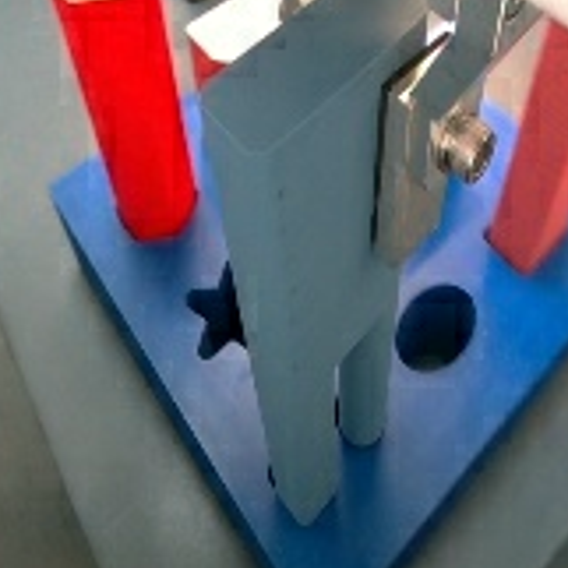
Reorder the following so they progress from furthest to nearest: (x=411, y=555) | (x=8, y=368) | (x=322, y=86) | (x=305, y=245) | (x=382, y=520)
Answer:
1. (x=8, y=368)
2. (x=411, y=555)
3. (x=382, y=520)
4. (x=305, y=245)
5. (x=322, y=86)

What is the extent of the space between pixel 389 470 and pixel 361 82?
14.3 cm

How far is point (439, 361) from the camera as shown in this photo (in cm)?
29.7

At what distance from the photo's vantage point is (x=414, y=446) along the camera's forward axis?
9.09 inches

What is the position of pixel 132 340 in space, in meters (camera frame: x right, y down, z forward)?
(-0.075, 0.021, 0.284)

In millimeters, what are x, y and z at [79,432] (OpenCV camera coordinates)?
(-107, 59, 298)

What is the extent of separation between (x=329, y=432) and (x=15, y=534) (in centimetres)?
14.6

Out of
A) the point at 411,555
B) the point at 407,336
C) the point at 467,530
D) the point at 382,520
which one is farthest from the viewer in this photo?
the point at 407,336

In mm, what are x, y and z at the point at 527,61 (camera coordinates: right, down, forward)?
(193, -132, 425)

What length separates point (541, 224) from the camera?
248 millimetres

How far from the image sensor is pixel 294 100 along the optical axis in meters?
0.119

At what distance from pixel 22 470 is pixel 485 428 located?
21.4 centimetres

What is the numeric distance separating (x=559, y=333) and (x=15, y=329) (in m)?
0.295

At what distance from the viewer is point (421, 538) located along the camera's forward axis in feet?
0.764

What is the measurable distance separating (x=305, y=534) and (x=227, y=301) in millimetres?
102

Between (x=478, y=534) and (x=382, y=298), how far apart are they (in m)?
0.132

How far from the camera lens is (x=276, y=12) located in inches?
11.44

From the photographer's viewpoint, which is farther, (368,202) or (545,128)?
(545,128)

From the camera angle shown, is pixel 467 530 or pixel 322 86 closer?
pixel 322 86

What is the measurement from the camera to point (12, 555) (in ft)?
0.776

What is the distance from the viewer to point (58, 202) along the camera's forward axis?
306 mm

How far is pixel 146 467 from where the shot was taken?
11.27 inches

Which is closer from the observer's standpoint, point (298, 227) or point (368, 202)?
point (298, 227)
